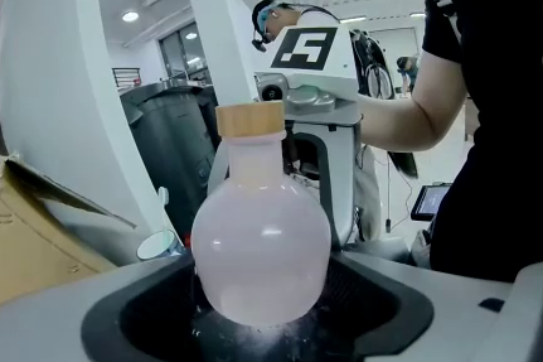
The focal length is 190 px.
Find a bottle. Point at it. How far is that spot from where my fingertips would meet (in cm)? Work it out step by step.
Where the fingertips would meet: pixel (275, 245), depth ~ 11.0 cm
Bottle: pixel (262, 240), depth ~ 6.2 cm
Forward = object depth - fingertip depth = 6.2 - 11.0 = -4.8 cm
Right of the fingertips ~ -0.8 cm
Down from the fingertips ~ -2.5 cm
Total distance = sqrt(forward**2 + right**2 + down**2) = sqrt((-4.8)**2 + (-0.8)**2 + (-2.5)**2) = 5.5 cm
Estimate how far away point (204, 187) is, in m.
0.982
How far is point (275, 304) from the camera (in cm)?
6.8
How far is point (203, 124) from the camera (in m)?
1.167
